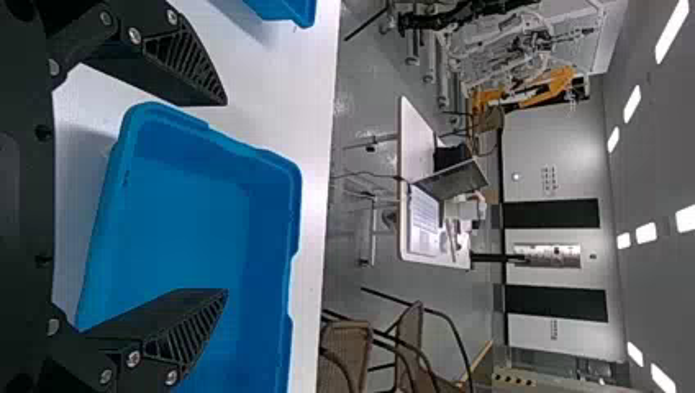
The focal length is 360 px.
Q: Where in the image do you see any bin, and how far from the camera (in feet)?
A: 189,228, 1.4 feet
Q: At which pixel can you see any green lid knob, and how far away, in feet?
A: I can't tell, because I don't see any green lid knob.
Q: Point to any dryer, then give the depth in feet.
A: I can't spot any dryer.
